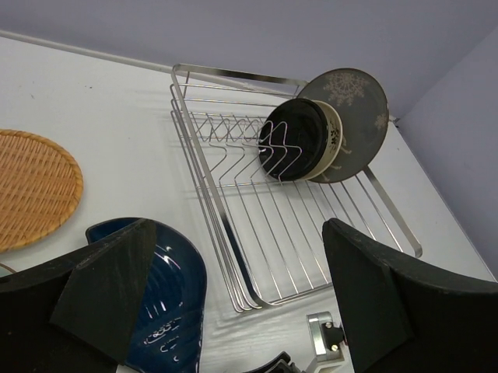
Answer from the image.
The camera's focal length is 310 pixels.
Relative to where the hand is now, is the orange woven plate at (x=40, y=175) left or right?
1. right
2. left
2
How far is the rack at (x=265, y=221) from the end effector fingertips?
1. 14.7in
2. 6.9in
1
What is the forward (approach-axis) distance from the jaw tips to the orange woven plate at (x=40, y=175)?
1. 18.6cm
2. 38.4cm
1
